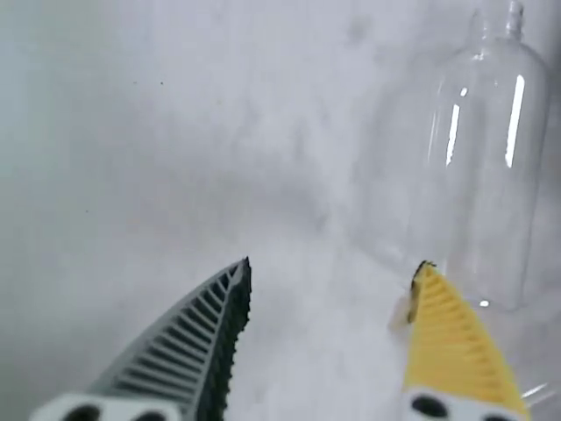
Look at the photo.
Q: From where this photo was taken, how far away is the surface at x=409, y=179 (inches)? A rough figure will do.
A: ~7 in.
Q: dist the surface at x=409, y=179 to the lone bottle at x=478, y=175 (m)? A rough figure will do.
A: ~0.03 m.
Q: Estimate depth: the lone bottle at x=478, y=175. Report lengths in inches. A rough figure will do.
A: ~7 in.
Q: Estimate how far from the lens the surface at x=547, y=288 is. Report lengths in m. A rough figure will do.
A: ~0.17 m.
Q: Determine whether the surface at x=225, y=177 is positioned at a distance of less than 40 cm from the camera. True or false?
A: True.
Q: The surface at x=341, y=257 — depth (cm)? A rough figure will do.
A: ~17 cm.
